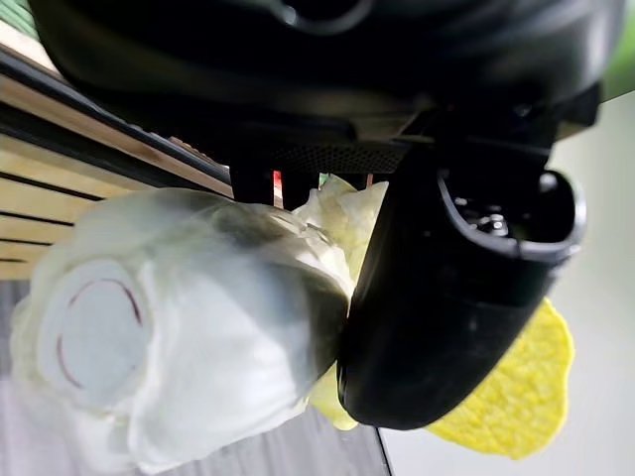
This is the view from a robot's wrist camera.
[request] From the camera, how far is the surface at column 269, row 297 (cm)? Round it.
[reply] Roughly 7 cm from the viewpoint.
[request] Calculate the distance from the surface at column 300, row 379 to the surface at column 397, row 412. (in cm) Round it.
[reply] Approximately 2 cm.
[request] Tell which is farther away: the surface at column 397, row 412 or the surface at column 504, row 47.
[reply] It's the surface at column 397, row 412.
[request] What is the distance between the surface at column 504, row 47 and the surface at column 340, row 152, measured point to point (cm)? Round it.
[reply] Roughly 4 cm.
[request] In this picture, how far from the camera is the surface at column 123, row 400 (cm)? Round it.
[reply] I'd estimate 6 cm.
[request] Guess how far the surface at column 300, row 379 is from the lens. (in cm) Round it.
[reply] Maybe 7 cm.
